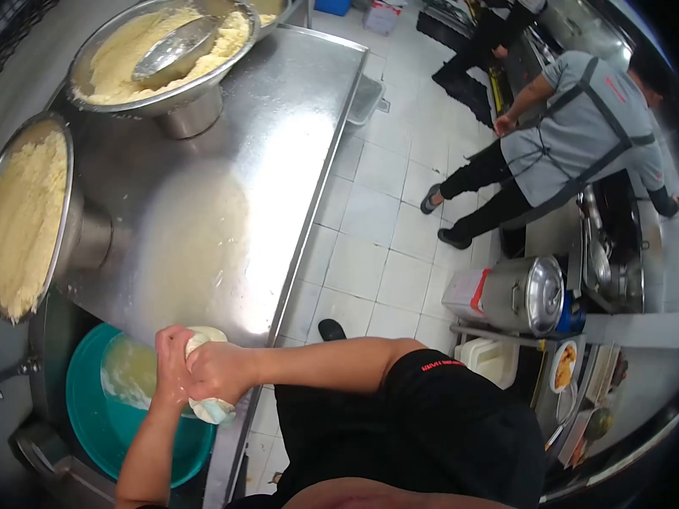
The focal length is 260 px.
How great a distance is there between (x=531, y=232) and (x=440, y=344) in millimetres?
899

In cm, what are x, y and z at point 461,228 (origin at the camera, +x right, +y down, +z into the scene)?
(73.5, -15.3, 143.5)

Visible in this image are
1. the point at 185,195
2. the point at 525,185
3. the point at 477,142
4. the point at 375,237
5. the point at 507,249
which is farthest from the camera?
the point at 477,142

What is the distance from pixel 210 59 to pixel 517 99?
1.107m

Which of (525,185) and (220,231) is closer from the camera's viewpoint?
(220,231)

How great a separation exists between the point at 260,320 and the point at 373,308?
3.370 ft

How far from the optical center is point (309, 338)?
50.22 inches

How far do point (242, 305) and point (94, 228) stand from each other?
0.325 meters

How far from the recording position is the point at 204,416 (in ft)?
0.902

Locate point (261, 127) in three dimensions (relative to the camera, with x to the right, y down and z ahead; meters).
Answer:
(-0.157, -0.266, 0.479)

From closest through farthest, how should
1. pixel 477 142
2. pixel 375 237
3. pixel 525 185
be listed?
pixel 525 185
pixel 375 237
pixel 477 142

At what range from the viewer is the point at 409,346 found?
14.22 inches

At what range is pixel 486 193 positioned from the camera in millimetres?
1740

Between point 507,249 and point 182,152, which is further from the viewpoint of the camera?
point 507,249

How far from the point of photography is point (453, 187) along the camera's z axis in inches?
47.01

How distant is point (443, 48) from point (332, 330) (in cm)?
279.6

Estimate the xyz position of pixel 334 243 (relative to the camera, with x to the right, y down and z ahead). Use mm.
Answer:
(-25, -59, 1378)

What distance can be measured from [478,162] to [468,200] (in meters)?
0.599

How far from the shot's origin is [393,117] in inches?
62.89

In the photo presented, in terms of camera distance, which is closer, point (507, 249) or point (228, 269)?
point (228, 269)

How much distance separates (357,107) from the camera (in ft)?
3.704

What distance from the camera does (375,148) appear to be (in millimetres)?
1521

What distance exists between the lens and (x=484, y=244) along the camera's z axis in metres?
1.680
